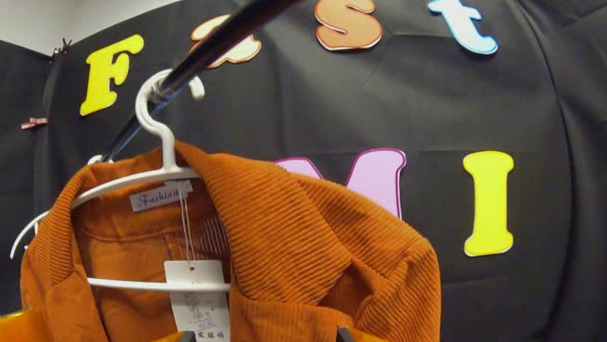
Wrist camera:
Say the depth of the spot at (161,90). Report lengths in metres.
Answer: about 0.20 metres
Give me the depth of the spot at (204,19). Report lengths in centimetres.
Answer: about 83 centimetres
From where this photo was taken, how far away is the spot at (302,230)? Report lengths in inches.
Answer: about 8 inches
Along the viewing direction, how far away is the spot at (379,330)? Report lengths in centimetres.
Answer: about 18 centimetres
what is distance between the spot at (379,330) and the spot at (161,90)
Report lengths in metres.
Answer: about 0.26 metres
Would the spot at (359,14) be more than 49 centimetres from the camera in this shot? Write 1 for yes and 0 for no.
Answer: 1
